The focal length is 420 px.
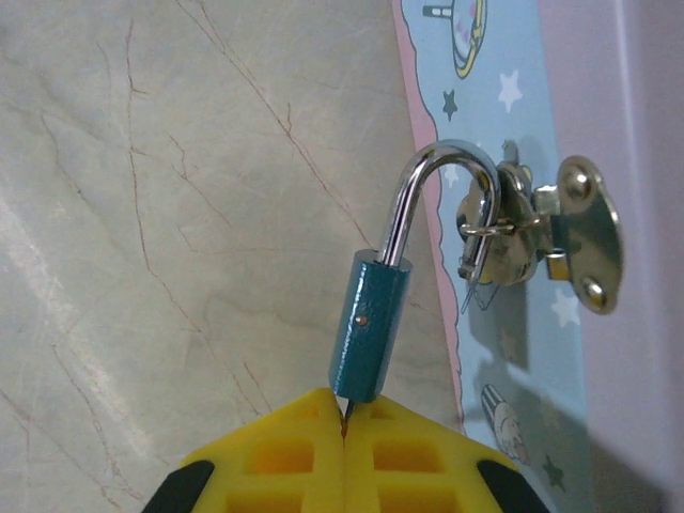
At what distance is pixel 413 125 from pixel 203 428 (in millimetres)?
102

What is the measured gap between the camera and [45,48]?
0.099 m

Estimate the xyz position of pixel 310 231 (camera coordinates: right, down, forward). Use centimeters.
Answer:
(-0.7, -0.7, 11.6)

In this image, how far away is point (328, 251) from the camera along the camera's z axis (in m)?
0.117

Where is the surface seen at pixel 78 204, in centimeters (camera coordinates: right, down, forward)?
(-6.5, -1.3, 10.4)

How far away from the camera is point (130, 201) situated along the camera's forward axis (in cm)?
10.7

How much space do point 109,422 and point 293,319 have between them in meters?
0.057

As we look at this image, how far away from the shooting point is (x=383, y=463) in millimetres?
72

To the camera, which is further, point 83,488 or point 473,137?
point 83,488

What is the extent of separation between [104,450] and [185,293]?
4.9 cm

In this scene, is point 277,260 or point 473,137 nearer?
point 473,137

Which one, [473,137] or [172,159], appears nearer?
[473,137]

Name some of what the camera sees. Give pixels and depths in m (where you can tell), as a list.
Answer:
- silver shackle (424, 173)
- pale-blue box (502, 75): 0.069 m
- hasp (540, 230): 0.066 m
- padlock (369, 327): 0.074 m
- key (347, 408): 0.082 m

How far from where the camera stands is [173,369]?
0.373 feet

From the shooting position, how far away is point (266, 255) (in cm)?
11.4

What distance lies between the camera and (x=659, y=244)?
0.154ft

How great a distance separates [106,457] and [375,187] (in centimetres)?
10.4

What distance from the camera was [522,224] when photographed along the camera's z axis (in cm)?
6.9
